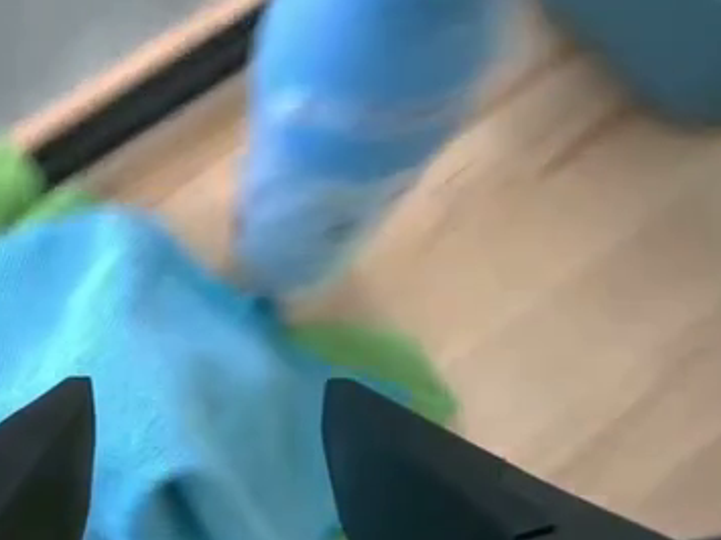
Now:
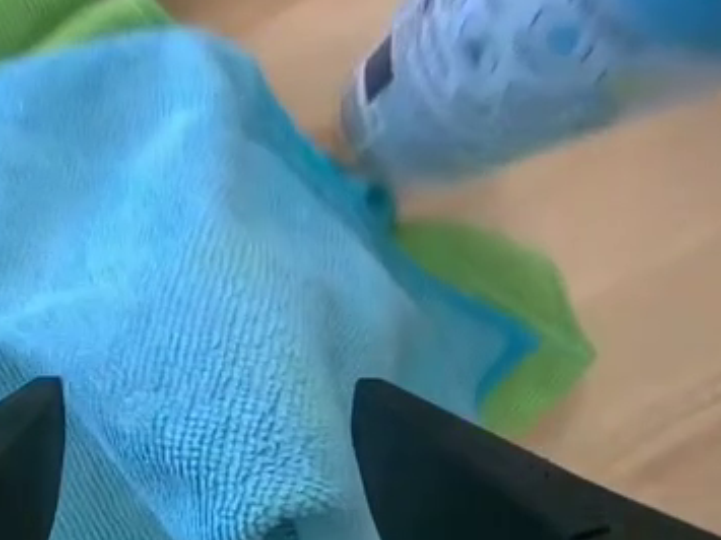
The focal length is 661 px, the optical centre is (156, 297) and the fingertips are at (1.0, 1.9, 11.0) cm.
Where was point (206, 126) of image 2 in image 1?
[117, 265]
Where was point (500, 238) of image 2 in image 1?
[373, 327]
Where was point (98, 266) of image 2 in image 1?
[52, 368]
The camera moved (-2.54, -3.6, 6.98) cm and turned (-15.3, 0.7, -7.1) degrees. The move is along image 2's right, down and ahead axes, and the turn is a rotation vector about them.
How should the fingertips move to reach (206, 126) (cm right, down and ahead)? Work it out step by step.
Match in image 1: (117, 265)
Lens distortion: small
With the camera's turn undone = (117, 265) rotated by (15.3, -0.7, 7.1) degrees = (122, 76)
Parallax in x = 122 - 206 = -84 px
Pixels from centre = 122 - 156 = -34 px
Depth = (focal length * move right - pixels from centre * move ahead) / parallax = (661 * (-2.54) - (-34) * 6.98) / (-84) = (-1678.94 - (-237.32)) / (-84) = -1441.62 / (-84) = 17.2 cm
Right of the camera = (x - centre x) * depth / focal length = (206 - 156) * 17.2 / 661 = 1.3 cm
Down from the camera = (y - centre y) * depth / focal length = (126 - 297) * 17.2 / 661 = -4.4 cm
Offset = (right, down, depth) - fingertips = (1.3, -4.4, 17.2) - (1.0, 1.9, 11.0) = (0.3, -6.3, 6.2) cm
Between the fingers? no
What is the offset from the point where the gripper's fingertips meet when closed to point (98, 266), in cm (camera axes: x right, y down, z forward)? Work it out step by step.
Match in image 1: (52, 368)
Lens distortion: small
With the camera's turn undone = (52, 368) rotated by (15.3, -0.7, 7.1) degrees = (46, 177)
Parallax in y = 177 - 266 = -89 px
Pixels from centre = 177 - 297 = -120 px
Depth = (focal length * move down - pixels from centre * move ahead) / parallax = (661 * (-3.6) - (-120) * 6.98) / (-89) = (-2379.6 - (-837.6)) / (-89) = -1542 / (-89) = 17.3 cm
Right of the camera = (x - centre x) * depth / focal length = (98 - 156) * 17.3 / 661 = -1.5 cm
Down from the camera = (y - centre y) * depth / focal length = (266 - 297) * 17.3 / 661 = -0.8 cm
Offset = (right, down, depth) - fingertips = (-1.5, -0.8, 17.3) - (1.0, 1.9, 11.0) = (-2.5, -2.7, 6.3) cm
Between the fingers? no
